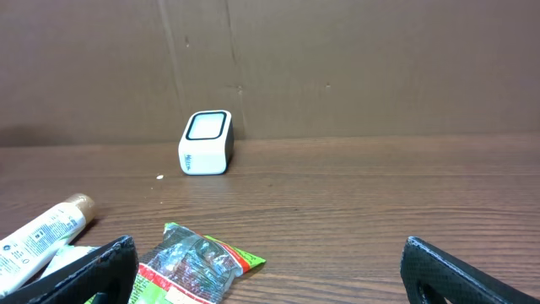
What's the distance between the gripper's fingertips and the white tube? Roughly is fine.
I'd put it at 38 centimetres.
